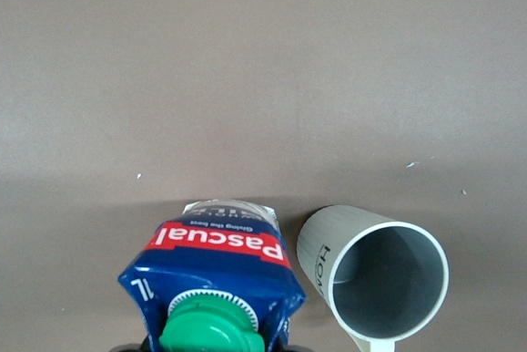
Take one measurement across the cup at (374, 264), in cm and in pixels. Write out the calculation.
True size ≈ 11.5 cm
Edge pixels: (330, 206), (422, 327)
Apparent size = √((422 - 330)² + (327 - 206)²) = 152 px
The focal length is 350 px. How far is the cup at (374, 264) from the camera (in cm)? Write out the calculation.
Depth = focal length × true size / apparent size = 350 × 11.5 / 152 = 26.5 cm
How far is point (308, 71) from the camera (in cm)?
29.4
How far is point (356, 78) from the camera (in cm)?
29.8
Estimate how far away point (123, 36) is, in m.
0.28
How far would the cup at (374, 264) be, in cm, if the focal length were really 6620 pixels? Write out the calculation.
Depth = focal length × true size / apparent size = 6620 × 11.5 / 152 = 500.9 cm
